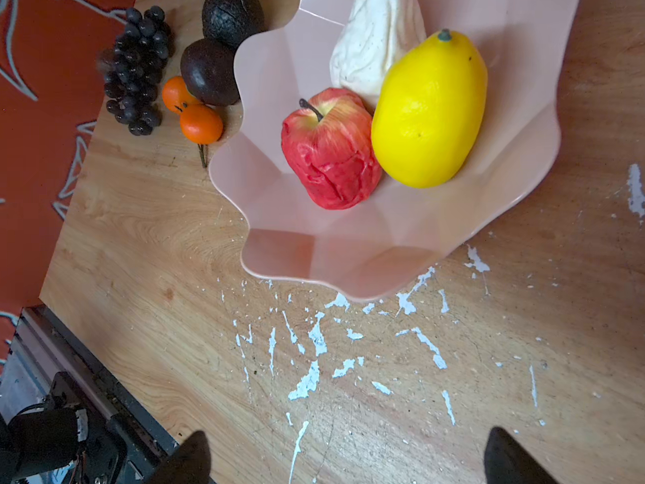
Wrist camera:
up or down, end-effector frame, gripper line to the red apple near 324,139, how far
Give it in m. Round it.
up 0.05
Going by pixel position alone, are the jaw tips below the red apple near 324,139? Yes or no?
yes
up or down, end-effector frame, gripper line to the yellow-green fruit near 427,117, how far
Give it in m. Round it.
up 0.07
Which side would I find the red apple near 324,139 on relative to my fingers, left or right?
left
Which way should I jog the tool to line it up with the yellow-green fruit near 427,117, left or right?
right
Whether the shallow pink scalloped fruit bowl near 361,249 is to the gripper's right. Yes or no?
yes
